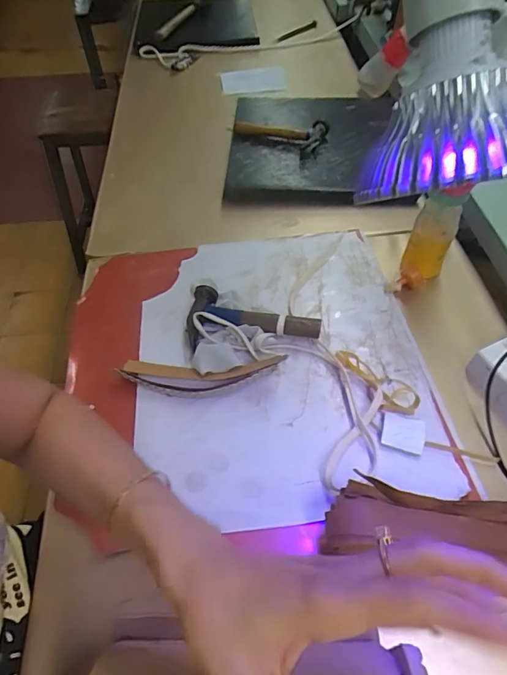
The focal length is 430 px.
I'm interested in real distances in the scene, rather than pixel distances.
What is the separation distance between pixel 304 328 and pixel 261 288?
0.099 metres

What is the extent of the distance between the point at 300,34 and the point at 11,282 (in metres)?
1.185

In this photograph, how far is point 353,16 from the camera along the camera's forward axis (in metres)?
1.096

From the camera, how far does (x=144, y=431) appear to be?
1.463 ft

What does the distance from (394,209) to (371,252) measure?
105mm

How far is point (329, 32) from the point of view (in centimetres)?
102.9

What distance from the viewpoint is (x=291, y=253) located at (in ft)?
1.983

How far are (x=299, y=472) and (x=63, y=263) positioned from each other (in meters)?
1.368

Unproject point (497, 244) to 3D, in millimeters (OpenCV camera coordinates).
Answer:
(365, -139, 648)

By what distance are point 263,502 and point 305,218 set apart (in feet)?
1.419

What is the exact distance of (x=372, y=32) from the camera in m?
1.164

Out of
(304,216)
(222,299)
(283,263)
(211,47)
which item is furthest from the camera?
(211,47)

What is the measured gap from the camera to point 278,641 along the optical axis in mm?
184

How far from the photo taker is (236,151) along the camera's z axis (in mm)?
717

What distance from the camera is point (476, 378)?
47.4 cm

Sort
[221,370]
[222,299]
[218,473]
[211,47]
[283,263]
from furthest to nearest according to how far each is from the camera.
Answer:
[211,47]
[283,263]
[222,299]
[221,370]
[218,473]

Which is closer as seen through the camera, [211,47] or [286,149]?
[286,149]

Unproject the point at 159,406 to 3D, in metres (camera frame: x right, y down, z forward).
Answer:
(-0.101, 0.074, 0.465)

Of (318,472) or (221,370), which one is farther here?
(221,370)

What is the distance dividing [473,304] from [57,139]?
1210mm

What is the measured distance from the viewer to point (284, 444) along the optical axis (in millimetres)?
442

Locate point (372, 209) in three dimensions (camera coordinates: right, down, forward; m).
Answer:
(0.184, -0.198, 0.669)

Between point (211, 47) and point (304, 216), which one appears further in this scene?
point (211, 47)
